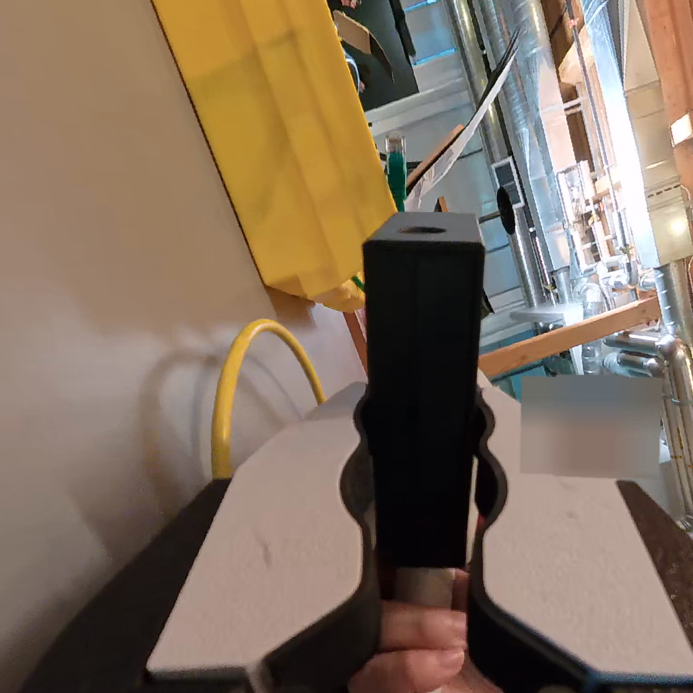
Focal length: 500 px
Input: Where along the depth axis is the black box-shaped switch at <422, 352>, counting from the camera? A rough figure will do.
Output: 103 mm
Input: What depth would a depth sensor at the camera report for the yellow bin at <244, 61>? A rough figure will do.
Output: 366 mm
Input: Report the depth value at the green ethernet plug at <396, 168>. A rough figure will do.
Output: 363 mm
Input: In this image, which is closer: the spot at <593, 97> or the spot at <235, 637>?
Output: the spot at <235, 637>
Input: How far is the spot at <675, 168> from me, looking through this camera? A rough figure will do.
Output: 3321 mm
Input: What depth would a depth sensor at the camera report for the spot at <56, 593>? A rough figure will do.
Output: 109 mm
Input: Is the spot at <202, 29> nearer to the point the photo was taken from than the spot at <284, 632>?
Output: no
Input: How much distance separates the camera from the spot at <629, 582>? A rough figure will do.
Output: 62 mm
